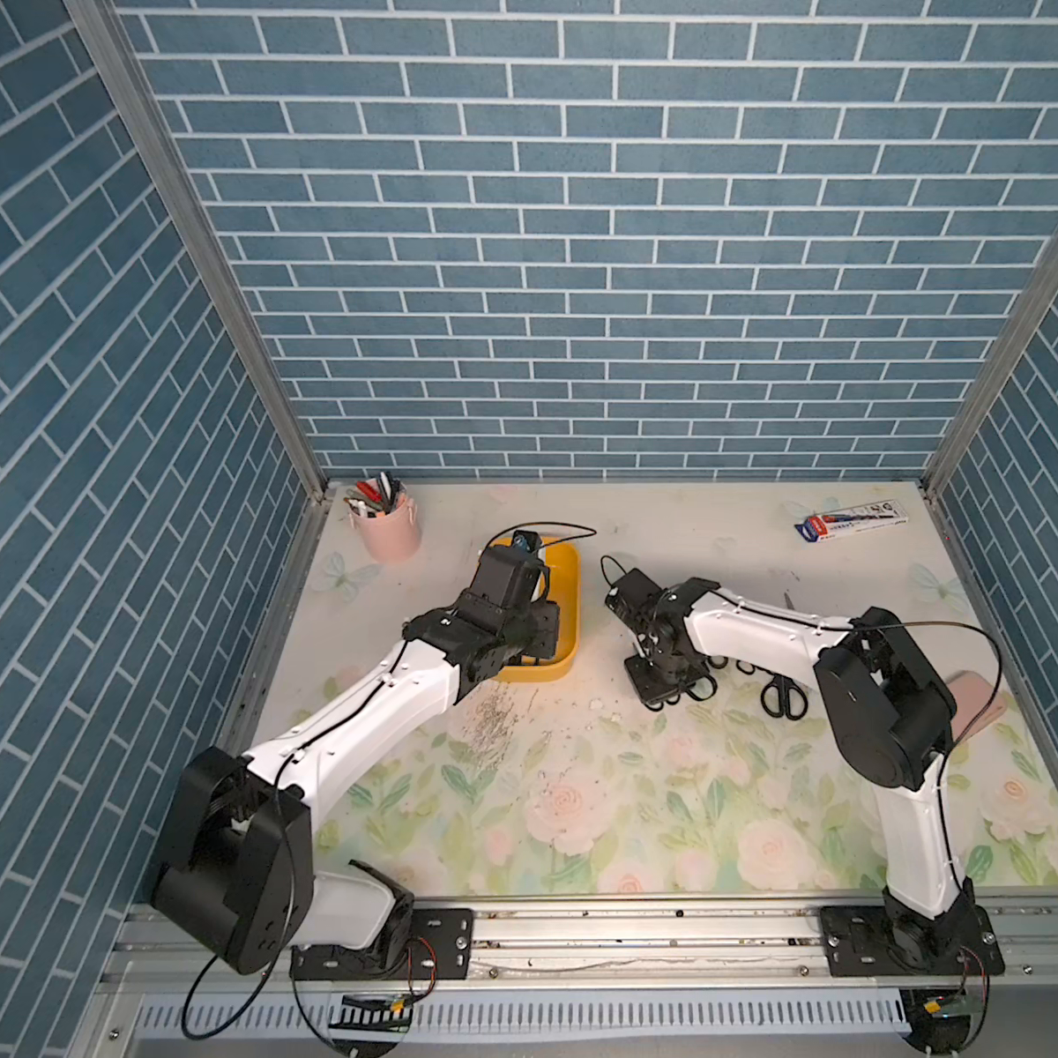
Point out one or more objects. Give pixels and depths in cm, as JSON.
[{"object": "blue white toothpaste box", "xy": [860, 517], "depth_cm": 116.7}]
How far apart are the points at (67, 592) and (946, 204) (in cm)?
116.5
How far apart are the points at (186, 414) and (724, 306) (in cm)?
78.0
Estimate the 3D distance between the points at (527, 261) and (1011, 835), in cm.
101.3
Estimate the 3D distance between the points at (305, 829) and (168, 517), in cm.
60.1
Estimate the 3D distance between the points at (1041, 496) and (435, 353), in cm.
96.5
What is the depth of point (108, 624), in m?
0.740
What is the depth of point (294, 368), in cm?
107.2
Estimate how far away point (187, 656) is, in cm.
89.0
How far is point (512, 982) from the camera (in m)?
0.734
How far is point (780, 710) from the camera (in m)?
0.938
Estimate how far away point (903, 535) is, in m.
1.170
